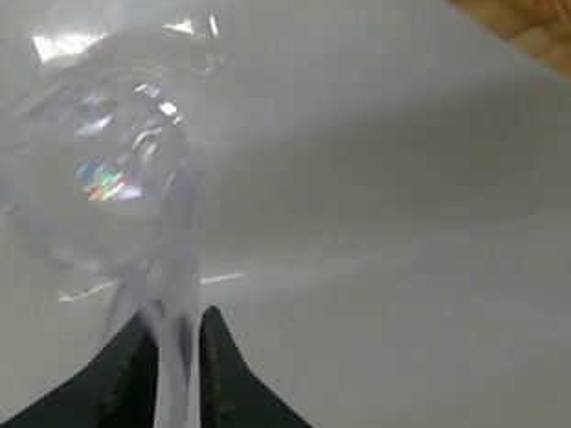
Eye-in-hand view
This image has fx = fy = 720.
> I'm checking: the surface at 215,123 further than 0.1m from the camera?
Yes.
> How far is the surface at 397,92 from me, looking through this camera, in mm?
~228mm.
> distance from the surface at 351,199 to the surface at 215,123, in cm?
~5cm.
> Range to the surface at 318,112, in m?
~0.23m.
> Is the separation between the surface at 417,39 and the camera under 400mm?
Yes.
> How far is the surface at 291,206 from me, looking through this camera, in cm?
~24cm.
